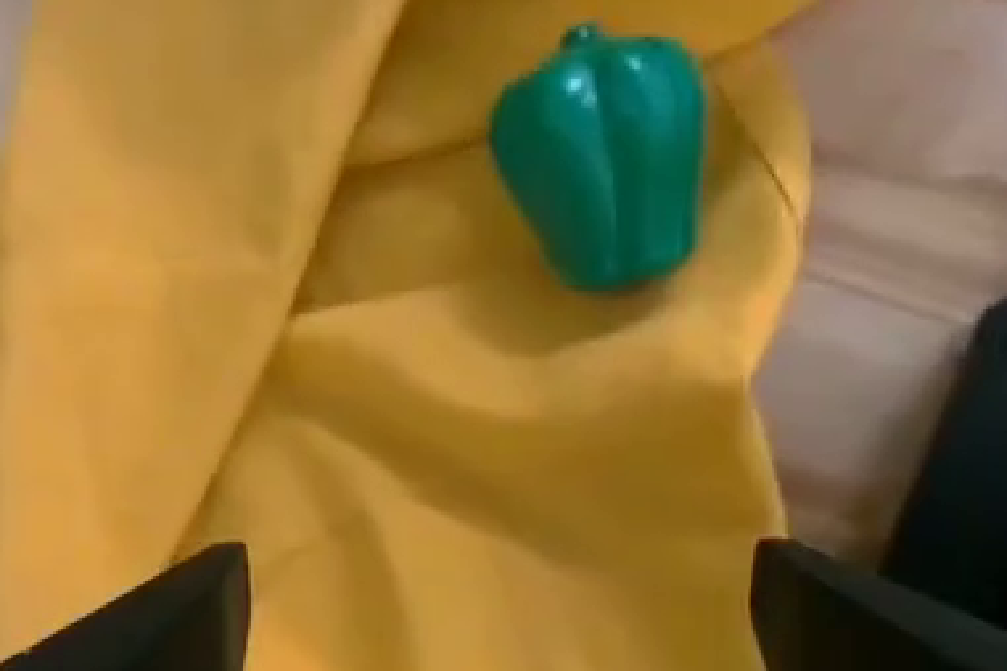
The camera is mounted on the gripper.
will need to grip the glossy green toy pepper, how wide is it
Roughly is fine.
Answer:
about 5 centimeters
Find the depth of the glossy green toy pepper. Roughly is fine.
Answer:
about 18 centimeters
